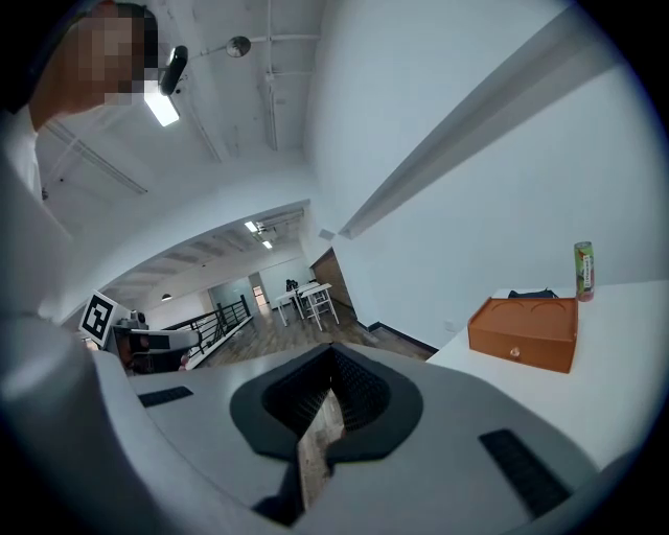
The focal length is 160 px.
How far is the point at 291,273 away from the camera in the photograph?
498.1 cm

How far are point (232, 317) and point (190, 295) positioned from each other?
149.5cm

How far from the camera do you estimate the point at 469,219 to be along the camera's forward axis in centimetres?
65.4

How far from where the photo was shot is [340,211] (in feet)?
5.982

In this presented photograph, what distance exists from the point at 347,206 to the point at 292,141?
162.4 centimetres

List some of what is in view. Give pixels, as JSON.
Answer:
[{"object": "small round drawer knob", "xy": [513, 351]}, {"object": "box", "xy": [523, 331]}]

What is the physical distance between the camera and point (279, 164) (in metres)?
2.168

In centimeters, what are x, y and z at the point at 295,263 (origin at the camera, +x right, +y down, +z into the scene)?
(-119.6, -5.4, 504.1)

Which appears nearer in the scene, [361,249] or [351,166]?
[351,166]

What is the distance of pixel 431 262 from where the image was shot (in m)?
1.018

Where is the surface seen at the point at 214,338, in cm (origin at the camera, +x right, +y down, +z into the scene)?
(-341.0, 211.3, 374.5)

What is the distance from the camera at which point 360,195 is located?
1.305m

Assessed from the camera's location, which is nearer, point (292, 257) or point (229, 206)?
point (229, 206)

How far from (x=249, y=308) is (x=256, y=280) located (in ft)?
2.998

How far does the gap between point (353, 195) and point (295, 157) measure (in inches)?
62.63

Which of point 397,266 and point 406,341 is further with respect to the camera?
point 406,341

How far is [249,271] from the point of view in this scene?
4661mm

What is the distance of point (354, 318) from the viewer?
9.648 feet
